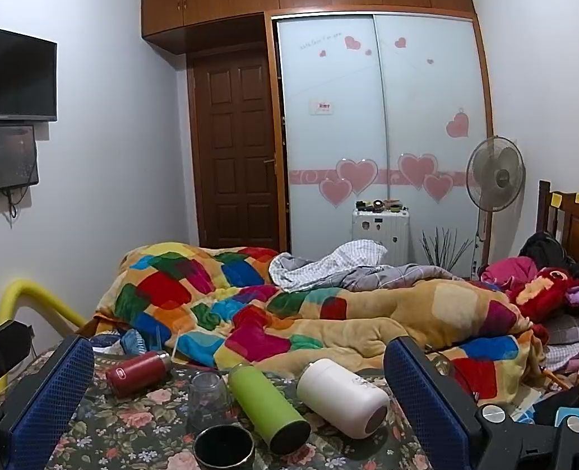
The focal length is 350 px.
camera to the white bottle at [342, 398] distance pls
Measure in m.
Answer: 0.442 m
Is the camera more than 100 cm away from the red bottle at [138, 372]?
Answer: no
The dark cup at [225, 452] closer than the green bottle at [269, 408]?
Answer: yes
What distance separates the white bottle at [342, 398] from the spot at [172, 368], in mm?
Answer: 363 mm
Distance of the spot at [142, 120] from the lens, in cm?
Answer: 232.8 cm
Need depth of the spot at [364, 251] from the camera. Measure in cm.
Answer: 131.3 cm
